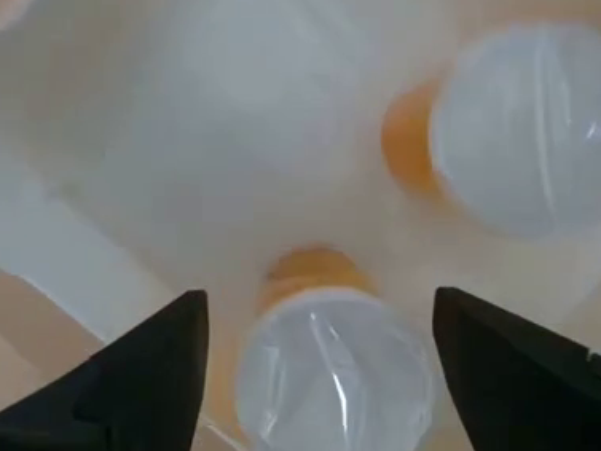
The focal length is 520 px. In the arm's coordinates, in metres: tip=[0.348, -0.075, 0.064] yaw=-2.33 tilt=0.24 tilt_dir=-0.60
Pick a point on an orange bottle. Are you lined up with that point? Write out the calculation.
Orange bottle: at (330, 372)
Going straight down, the gripper lands at: (327, 314)
Offset right in the image ≈ 0.000 m
Offset up in the image ≈ -0.012 m
Image right, in the arm's axes = (cos(yaw), sin(yaw)) = (cos(-2.33), sin(-2.33)) = (-0.688, -0.725)
Image up, in the arm's axes = (-sin(yaw), cos(yaw)) = (0.725, -0.688)
Move = offset right × image right + offset up × image up = 0.000 × (-0.688, -0.725) + (-0.012) × (0.725, -0.688) = (-0.009, 0.008) m
New position = tip + move = (0.348, -0.075) + (-0.009, 0.008) = (0.339, -0.067) m
Length of the move = √((-0.009)² + 0.008²) = 0.012 m
Lined up (within 0.02 m)? 0.012 < 0.02, so yes
